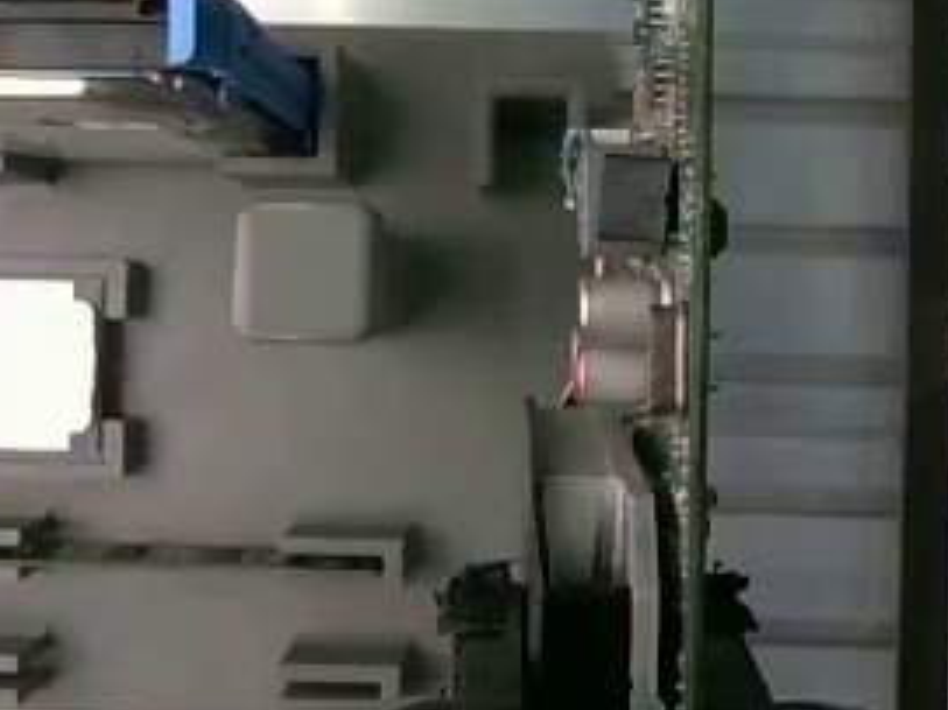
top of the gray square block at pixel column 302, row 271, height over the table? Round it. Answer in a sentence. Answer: The top of the gray square block at pixel column 302, row 271 is 14 cm above the table.
